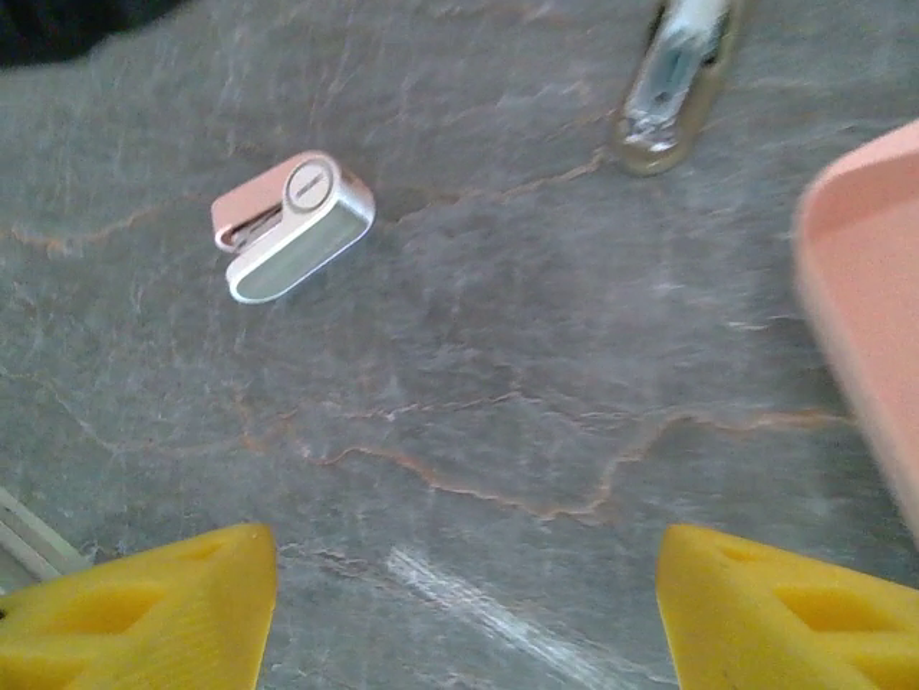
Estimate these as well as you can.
the stapler near column 285, row 223 forward offset from the gripper tips along the gripper's pointing direction: 139 millimeters
the stapler near column 285, row 223 left-right relation to gripper: left
